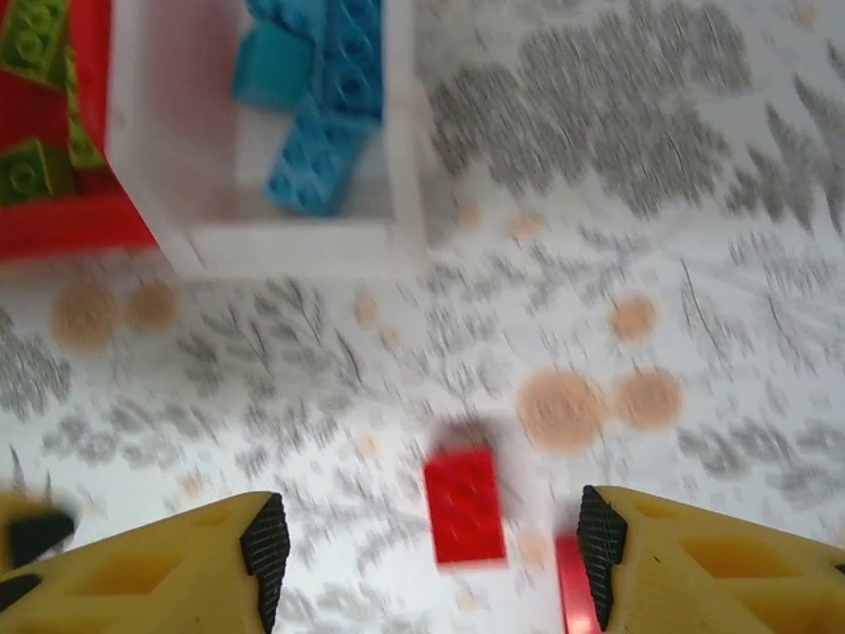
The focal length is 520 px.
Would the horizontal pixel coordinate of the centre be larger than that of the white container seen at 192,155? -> yes
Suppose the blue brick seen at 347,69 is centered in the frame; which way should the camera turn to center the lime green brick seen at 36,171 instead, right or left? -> left
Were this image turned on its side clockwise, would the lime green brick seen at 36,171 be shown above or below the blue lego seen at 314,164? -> above
